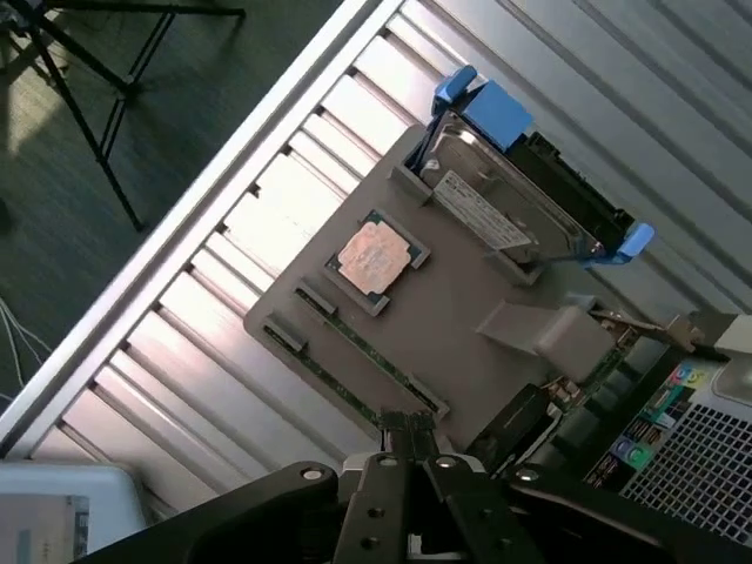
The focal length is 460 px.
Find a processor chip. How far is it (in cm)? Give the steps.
Pixel: (374, 257)
Opposite edges: (352, 282), (396, 232)
Apparent size = sqrt((396 - 352)^2 + (282 - 232)^2) = 67 px
Real size ≈ 4.9 cm
Depth = focal length * real size / apparent size = 460 * 4.9 / 67 = 33.6 cm
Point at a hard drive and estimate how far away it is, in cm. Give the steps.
Pixel: (534, 210)
Opposite edges: (439, 125), (592, 258)
Apparent size = sqrt((592 - 439)^2 + (258 - 125)^2) = 203 px
Real size ≈ 10.0 cm
Depth = focal length * real size / apparent size = 460 * 10.0 / 203 = 22.7 cm
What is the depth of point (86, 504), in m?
0.329
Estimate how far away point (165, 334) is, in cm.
36.2
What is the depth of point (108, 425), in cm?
36.1
